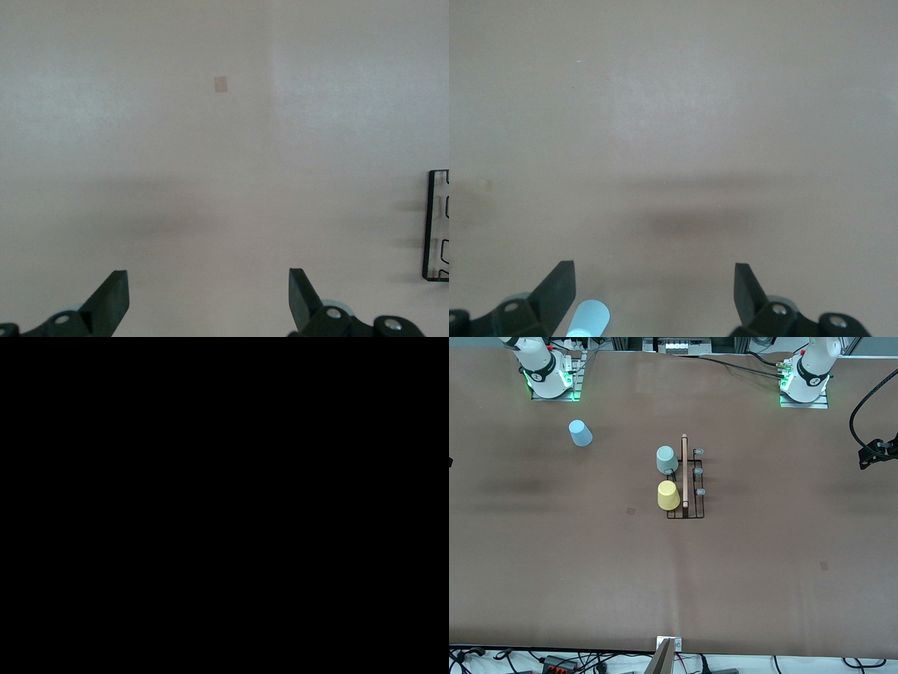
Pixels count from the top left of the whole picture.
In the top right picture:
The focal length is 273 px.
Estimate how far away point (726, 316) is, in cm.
59.8
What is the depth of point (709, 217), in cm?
56.7
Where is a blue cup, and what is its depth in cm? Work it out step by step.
Position in the image: (589, 317)
Edge pixels: (572, 318), (610, 318)
Size in the image = 610 − 572 = 38 px
Real size ≈ 8.2 cm
Distance from the camera = focal length × real size / size in the image = 273 × 8.2 / 38 = 58.9 cm
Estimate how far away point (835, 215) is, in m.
0.562
